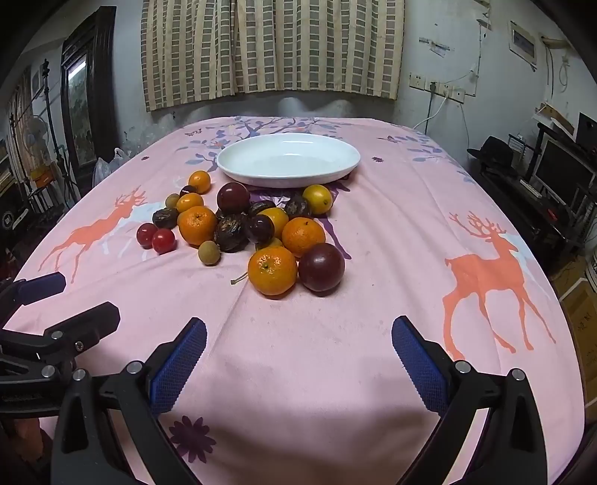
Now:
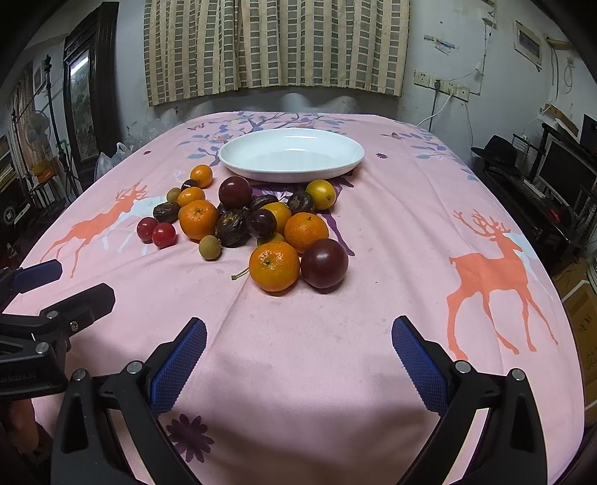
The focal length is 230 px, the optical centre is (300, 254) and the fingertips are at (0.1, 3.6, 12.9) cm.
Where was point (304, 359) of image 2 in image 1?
[304, 359]
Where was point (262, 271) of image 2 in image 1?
[260, 275]
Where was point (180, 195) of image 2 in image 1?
[179, 201]
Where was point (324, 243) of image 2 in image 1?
[321, 247]
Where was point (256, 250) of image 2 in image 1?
[255, 255]
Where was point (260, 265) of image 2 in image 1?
[259, 270]
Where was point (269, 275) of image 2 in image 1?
[268, 279]
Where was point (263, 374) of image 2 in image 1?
[264, 376]
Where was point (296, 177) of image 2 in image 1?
[293, 182]
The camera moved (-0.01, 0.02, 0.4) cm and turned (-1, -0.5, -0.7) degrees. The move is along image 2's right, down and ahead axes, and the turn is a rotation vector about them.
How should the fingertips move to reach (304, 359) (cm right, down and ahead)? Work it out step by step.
In image 1: (304, 359)
Lens distortion: small
With the camera's turn undone = (304, 359) rotated by (1, 0.5, 0.7) degrees = (305, 354)
Parallax in y = 354 - 359 = -5 px, too small to triangulate
Depth ≈ 15.3 cm
Right of the camera ≈ 0.3 cm
Down from the camera ≈ 7.6 cm
From the fingertips = (right, down, depth) - fingertips = (0.3, 7.6, 15.3) - (0.1, 3.6, 12.9) = (0.2, 4.0, 2.4) cm
Between the fingers? no
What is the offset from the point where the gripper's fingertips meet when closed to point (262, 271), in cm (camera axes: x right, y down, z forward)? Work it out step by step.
In image 1: (260, 275)
Lens distortion: small
With the camera's turn undone = (260, 275) rotated by (1, 0.5, 0.7) degrees = (262, 270)
Parallax in y = 270 - 271 = -1 px, too small to triangulate
Depth ≈ 18.3 cm
Right of the camera = (x - centre x) × depth / focal length = (262 - 300) × 18.3 / 230 = -3.0 cm
Down from the camera = (y - centre y) × depth / focal length = (271 - 254) × 18.3 / 230 = 1.4 cm
From the fingertips = (right, down, depth) - fingertips = (-3.0, 1.4, 18.3) - (0.1, 3.6, 12.9) = (-3.1, -2.2, 5.4) cm
Between the fingers? no
